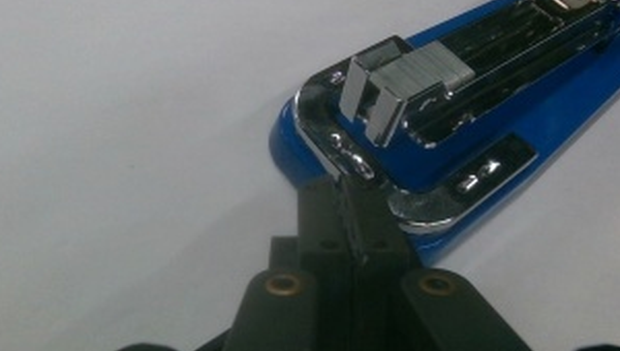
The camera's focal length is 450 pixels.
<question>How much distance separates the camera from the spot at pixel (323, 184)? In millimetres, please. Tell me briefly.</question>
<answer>107 millimetres, roughly.</answer>
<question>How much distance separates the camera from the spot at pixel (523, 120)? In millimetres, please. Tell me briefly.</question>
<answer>127 millimetres, roughly.</answer>
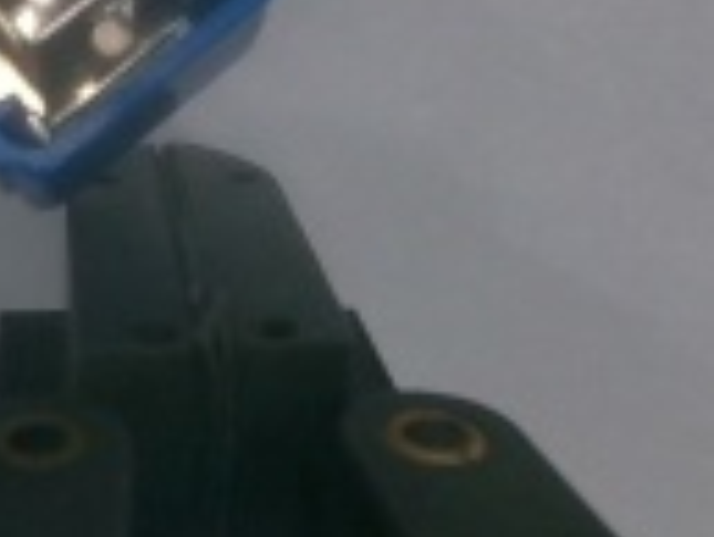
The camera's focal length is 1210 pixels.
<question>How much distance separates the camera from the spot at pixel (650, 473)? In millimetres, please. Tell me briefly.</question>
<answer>122 millimetres, roughly.</answer>
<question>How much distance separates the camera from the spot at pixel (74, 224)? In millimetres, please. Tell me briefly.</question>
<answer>88 millimetres, roughly.</answer>
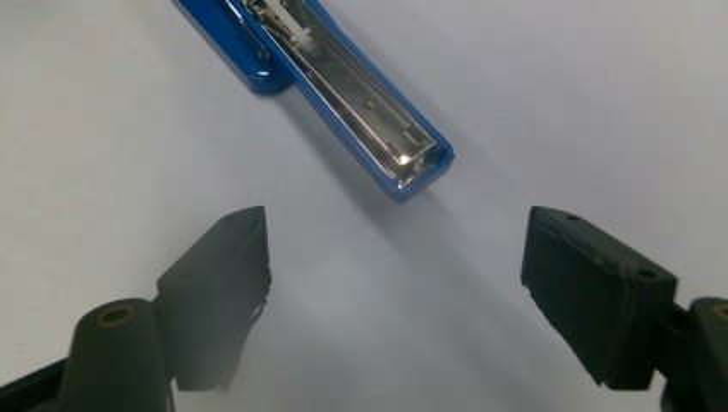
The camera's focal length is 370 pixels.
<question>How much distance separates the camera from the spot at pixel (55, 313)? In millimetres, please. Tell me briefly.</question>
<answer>145 millimetres, roughly.</answer>
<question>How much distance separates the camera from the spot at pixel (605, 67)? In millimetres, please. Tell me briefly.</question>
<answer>165 millimetres, roughly.</answer>
